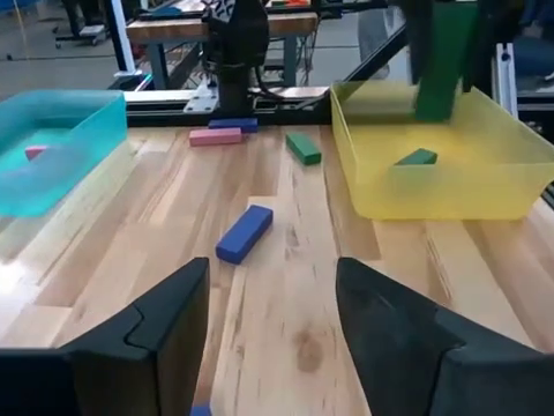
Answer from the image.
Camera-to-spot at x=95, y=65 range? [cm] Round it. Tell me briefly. It's roughly 396 centimeters from the lens.
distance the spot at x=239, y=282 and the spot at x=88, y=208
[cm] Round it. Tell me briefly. Roughly 22 centimeters.
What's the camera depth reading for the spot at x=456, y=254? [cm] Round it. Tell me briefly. Its depth is about 35 centimeters.
